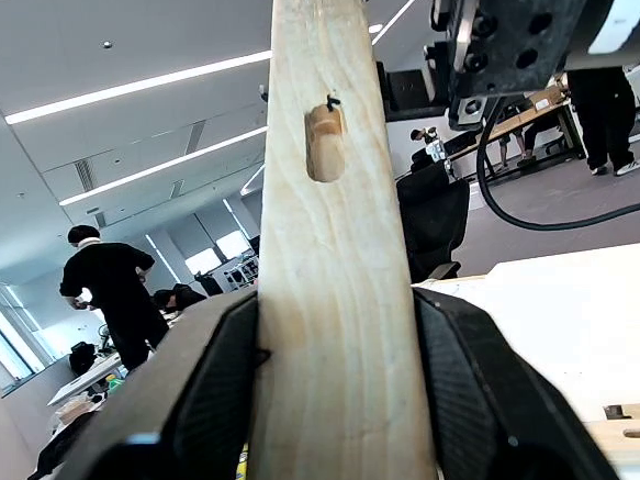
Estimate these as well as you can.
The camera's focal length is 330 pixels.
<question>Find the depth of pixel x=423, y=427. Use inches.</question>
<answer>Approximately 2.6 inches.</answer>
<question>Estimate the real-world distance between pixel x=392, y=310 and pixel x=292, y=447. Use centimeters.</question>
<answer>Straight line: 3.8 centimeters.</answer>
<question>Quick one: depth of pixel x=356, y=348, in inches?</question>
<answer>Roughly 3.0 inches from the viewpoint.</answer>
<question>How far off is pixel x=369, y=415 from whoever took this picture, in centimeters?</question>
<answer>Looks like 6.8 centimeters.</answer>
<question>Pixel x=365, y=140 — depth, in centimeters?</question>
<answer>About 10.6 centimeters.</answer>
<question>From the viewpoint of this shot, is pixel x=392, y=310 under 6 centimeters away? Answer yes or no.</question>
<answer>no</answer>
